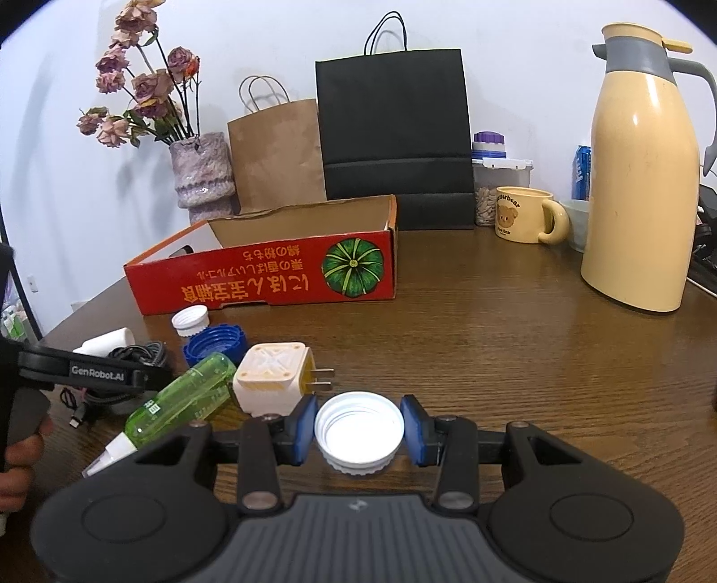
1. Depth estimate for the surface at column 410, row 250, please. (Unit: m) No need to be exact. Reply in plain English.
Roughly 0.45 m from the viewpoint.
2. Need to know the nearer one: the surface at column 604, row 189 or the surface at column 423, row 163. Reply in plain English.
Pretty sure it's the surface at column 604, row 189.
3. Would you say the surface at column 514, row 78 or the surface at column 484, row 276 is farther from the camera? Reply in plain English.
The surface at column 514, row 78 is the more distant one.
